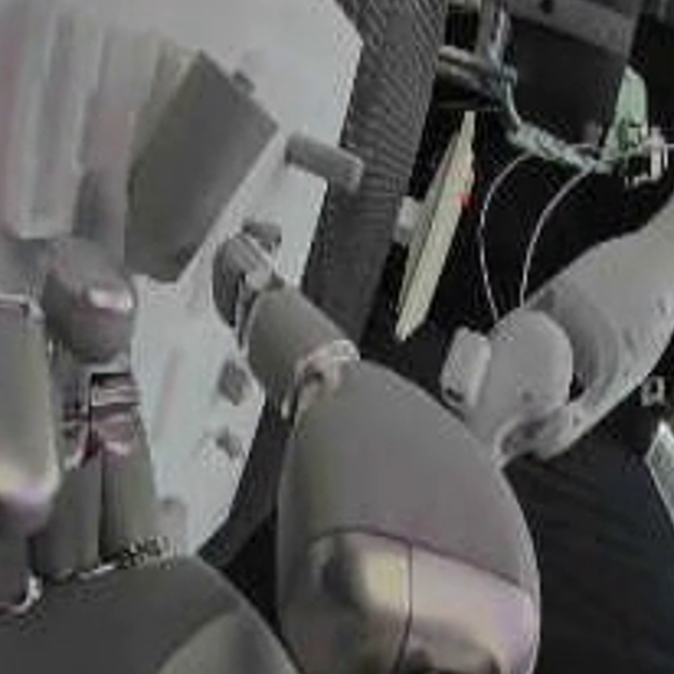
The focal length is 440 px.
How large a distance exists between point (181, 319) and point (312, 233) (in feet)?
0.516

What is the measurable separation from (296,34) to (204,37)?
83mm

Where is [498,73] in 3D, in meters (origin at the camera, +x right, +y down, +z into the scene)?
(0.443, -0.507, 1.056)

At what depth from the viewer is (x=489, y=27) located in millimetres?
1067

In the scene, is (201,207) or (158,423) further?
(158,423)

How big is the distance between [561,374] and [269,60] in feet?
1.084

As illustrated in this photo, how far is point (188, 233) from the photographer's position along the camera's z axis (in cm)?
13.4

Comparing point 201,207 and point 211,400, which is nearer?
point 201,207

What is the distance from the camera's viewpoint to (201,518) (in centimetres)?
35.0

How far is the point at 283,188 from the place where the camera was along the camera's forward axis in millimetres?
258

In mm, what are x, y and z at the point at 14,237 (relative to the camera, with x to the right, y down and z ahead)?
(-91, -23, 101)

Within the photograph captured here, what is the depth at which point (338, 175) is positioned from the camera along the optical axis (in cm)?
23.1

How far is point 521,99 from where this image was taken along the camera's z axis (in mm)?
1165

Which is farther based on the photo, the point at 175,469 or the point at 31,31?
the point at 175,469

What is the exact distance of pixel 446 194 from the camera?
4.563 ft

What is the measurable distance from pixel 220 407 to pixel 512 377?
0.279m

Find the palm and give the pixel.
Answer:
(63, 665)

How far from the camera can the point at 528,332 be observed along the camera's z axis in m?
0.421
